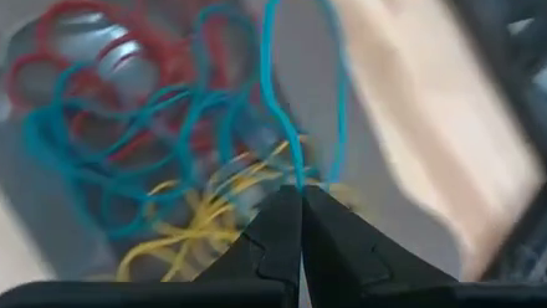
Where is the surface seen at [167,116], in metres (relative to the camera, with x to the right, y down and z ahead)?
(-0.053, -0.019, 0.199)

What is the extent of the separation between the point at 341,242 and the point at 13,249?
0.165 meters

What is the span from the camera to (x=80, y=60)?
18.2cm

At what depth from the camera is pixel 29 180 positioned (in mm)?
177

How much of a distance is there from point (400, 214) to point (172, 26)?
0.609 ft

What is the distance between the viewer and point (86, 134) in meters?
0.185

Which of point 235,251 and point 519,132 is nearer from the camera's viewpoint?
point 235,251

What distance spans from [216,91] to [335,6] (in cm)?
9.4

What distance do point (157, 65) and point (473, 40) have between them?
0.230m

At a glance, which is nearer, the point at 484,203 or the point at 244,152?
the point at 244,152

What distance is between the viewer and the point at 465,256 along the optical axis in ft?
0.993

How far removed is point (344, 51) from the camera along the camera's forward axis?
9.72 inches

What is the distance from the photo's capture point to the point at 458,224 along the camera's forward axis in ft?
0.974

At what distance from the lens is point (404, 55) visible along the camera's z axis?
10.54 inches

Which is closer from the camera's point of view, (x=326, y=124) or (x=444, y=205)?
(x=326, y=124)

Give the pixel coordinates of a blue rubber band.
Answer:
[296,41]

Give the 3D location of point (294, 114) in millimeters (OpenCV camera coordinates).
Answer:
(11, -23, 231)

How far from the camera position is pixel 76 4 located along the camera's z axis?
0.180 meters
